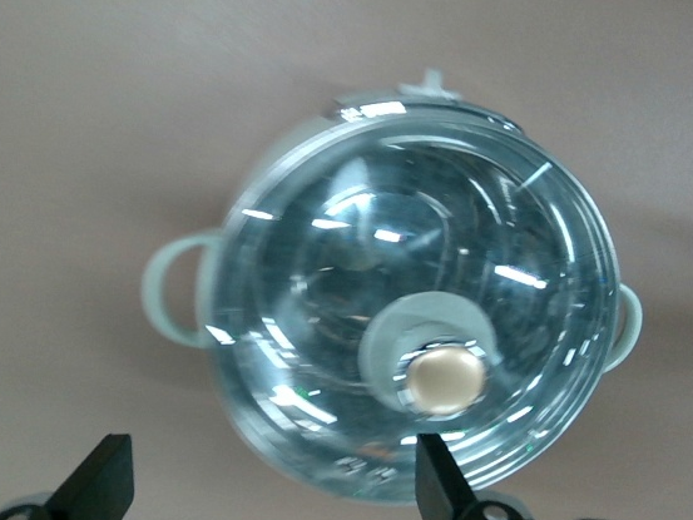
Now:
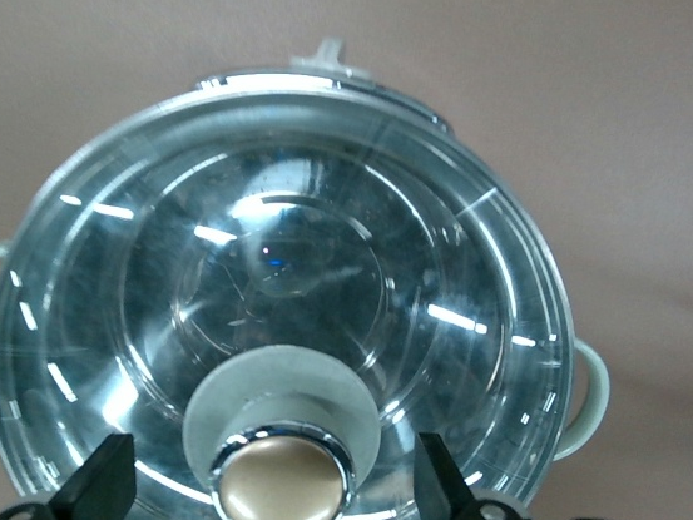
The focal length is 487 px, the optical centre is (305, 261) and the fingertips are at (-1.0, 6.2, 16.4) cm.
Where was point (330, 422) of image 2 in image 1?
[467, 337]
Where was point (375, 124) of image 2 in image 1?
[470, 134]
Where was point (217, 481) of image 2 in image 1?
[402, 382]
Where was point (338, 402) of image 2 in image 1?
[467, 326]
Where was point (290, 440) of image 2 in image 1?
[447, 348]
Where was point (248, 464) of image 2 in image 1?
[424, 366]
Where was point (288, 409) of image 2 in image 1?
[441, 330]
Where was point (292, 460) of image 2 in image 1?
[451, 360]
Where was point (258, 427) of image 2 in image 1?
[426, 343]
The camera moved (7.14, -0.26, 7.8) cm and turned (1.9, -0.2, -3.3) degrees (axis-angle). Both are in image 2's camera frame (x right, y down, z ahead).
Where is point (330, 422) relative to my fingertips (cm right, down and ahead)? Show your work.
Same point in image 1: (467, 337)
Lens distortion: small
Corrected for the turn = (467, 337) rotated by (-1.9, 0.2, 3.3) degrees = (465, 363)
Disparity in x = 465 − 330 = 135 px
Pixels from centre = 465 − 305 = 160 px
Depth = (focal length × move right − pixels from centre × move ahead) / disparity = (487 × 7.14 − 160 × 7.8) / 135 = (3477.18 − 1248) / 135 = 2229.18 / 135 = 16.5 cm
Right of the camera = (x − centre x) × depth / focal length = (330 − 305) × 16.5 / 487 = 0.8 cm
Down from the camera = (y − centre y) × depth / focal length = (422 − 261) × 16.5 / 487 = 5.5 cm
From the fingertips = (right, down, depth) − fingertips = (0.8, 5.5, 16.5) − (-1.0, 6.2, 16.4) = (1.8, -0.7, 0.1) cm
Is that point where the fingertips would close? yes
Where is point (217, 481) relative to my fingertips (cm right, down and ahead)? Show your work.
Same point in image 1: (402, 382)
Lens distortion: small
Corrected for the turn = (402, 382) rotated by (-1.9, 0.2, 3.3) degrees = (397, 405)
Disparity in x = 397 − 217 = 180 px
Pixels from centre = 397 − 305 = 92 px
Depth = (focal length × move right − pixels from centre × move ahead) / disparity = (487 × 7.14 − 92 × 7.8) / 180 = (3477.18 − 717.6) / 180 = 2759.58 / 180 = 15.3 cm
Right of the camera = (x − centre x) × depth / focal length = (217 − 305) × 15.3 / 487 = -2.8 cm
Down from the camera = (y − centre y) × depth / focal length = (481 − 261) × 15.3 / 487 = 6.9 cm
From the fingertips = (right, down, depth) − fingertips = (-2.8, 6.9, 15.3) − (-1.0, 6.2, 16.4) = (-1.8, 0.7, -1.1) cm
Is that point where the fingertips would close? yes
